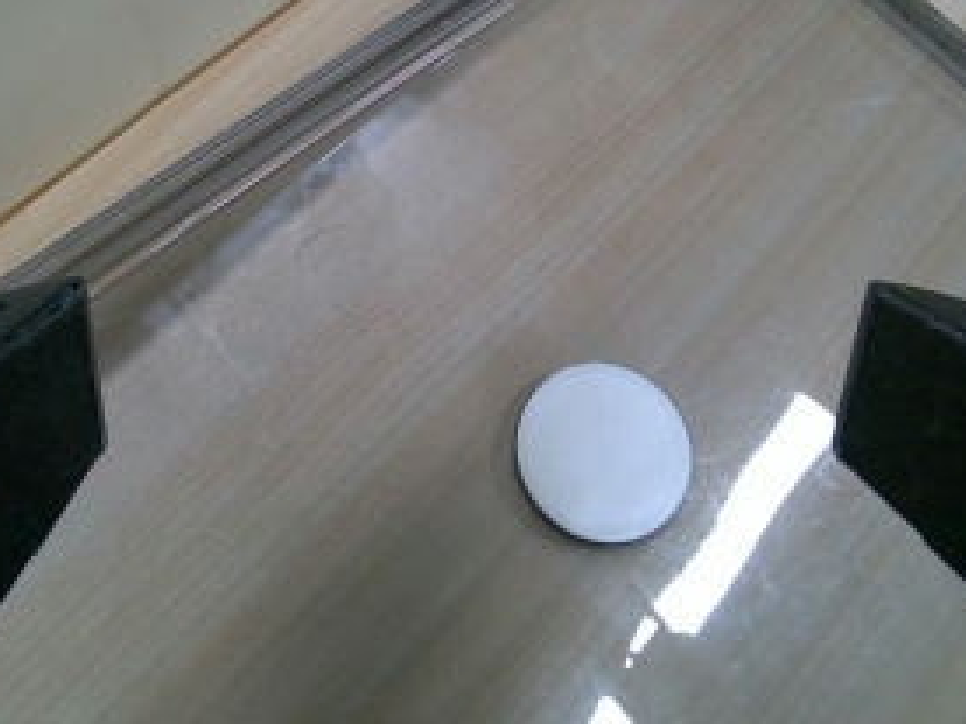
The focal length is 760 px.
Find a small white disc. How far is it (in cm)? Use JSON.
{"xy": [603, 452], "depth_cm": 15.0}
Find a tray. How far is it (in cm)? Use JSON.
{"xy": [901, 43], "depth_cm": 19.8}
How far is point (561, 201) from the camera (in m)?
0.174
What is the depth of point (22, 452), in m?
0.071
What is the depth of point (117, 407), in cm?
15.0
